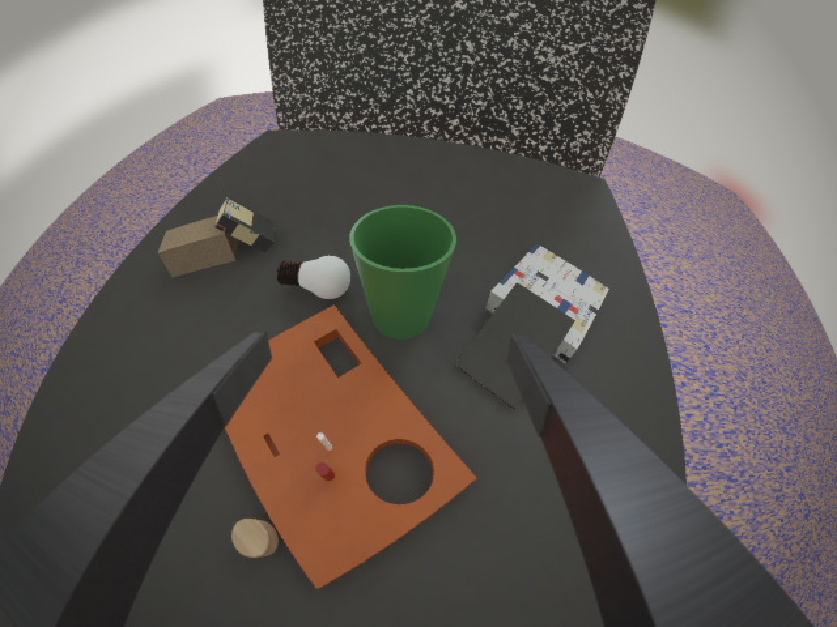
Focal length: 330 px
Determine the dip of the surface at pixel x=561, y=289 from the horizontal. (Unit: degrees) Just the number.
0
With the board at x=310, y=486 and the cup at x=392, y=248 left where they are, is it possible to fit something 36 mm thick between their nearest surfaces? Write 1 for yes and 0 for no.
0
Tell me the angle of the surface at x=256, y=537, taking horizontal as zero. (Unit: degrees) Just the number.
0
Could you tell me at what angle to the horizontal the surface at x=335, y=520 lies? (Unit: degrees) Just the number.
0
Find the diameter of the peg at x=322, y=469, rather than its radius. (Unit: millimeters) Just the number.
9
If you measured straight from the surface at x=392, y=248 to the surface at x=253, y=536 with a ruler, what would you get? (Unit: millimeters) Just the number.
263
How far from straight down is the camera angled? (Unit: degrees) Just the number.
38
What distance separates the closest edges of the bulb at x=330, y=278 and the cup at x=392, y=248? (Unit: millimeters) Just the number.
26
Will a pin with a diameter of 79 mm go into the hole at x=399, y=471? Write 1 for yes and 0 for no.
0
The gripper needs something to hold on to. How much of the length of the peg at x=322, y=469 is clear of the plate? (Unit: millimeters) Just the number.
23
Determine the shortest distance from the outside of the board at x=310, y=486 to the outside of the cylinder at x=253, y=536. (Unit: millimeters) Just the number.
5
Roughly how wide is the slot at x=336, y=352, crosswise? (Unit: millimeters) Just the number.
24
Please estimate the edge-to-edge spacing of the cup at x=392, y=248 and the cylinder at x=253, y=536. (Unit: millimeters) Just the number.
192
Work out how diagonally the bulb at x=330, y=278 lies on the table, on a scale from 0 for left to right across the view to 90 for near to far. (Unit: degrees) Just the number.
7
